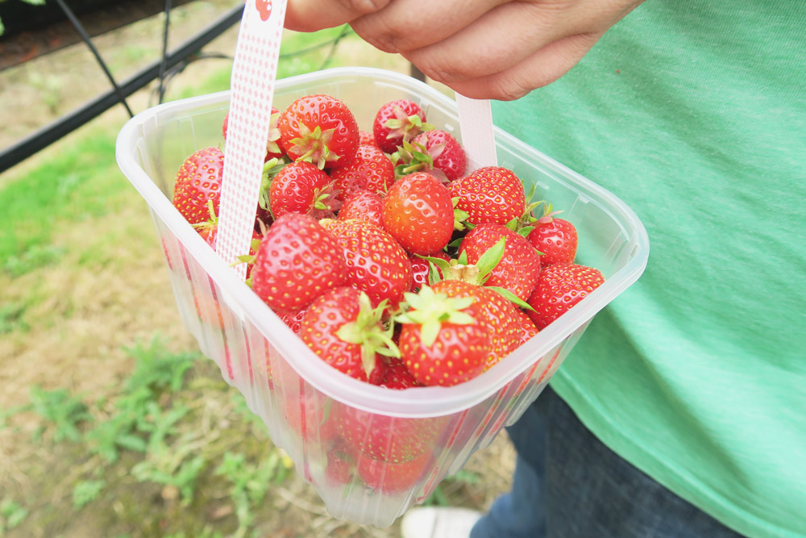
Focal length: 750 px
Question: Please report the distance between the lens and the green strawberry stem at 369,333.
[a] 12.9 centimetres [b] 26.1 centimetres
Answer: b

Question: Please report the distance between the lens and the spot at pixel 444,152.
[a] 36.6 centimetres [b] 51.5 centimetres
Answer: a

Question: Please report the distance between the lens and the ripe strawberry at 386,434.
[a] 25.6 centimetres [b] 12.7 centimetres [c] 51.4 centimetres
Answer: a

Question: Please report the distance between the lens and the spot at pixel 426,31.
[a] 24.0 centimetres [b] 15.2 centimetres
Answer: a

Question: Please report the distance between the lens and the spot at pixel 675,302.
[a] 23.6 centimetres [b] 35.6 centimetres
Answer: b

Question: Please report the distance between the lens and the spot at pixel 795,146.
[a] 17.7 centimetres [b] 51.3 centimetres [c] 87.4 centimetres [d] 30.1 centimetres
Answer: d

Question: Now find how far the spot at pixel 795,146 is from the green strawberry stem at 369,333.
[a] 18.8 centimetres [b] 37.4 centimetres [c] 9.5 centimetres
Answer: a

